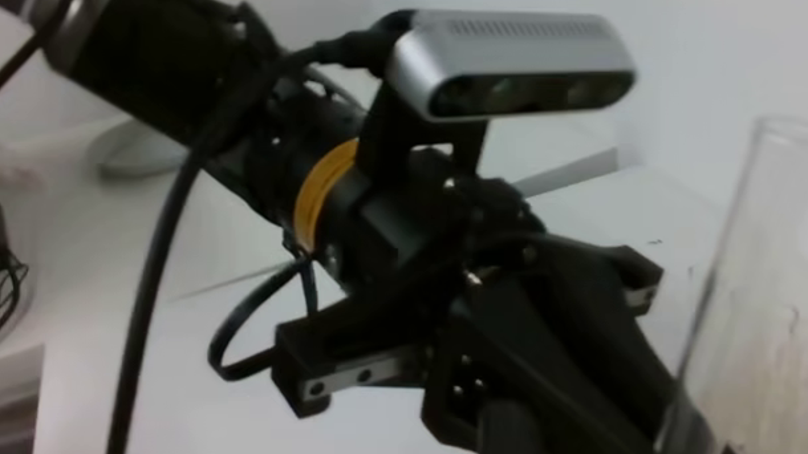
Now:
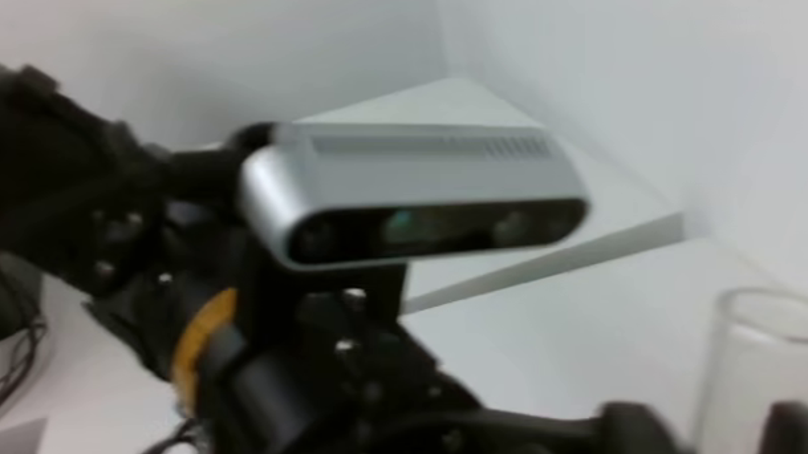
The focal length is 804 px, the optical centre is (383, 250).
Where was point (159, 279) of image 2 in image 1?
[272, 140]
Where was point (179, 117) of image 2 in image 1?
hidden
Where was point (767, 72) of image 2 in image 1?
[695, 13]
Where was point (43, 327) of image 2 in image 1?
[23, 267]
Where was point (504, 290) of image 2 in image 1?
hidden
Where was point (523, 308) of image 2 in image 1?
hidden
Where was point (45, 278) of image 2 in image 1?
[9, 224]
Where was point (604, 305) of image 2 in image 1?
[557, 224]
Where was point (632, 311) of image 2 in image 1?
[582, 227]
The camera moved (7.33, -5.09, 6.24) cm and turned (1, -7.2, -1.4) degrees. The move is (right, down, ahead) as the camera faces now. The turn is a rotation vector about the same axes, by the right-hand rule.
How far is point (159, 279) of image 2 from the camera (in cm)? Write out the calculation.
Same point in image 1: (272, 140)
Lens distortion: small
Corrected for the turn = (272, 140) rotated by (-1, 7.2, 1.4) degrees = (376, 154)
Parallax in x = 376 − 159 = 217 px
Pixels from centre = 376 − 383 = -7 px
Depth = (focal length × move right − pixels from centre × move ahead) / parallax = (804 × 7.33 − (-7) × 6.24) / 217 = (5893.32 − (-43.68)) / 217 = 5937 / 217 = 27.4 cm
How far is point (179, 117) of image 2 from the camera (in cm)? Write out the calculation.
Same point in image 1: hidden, so can't triangulate
Depth ≈ 146.3 cm
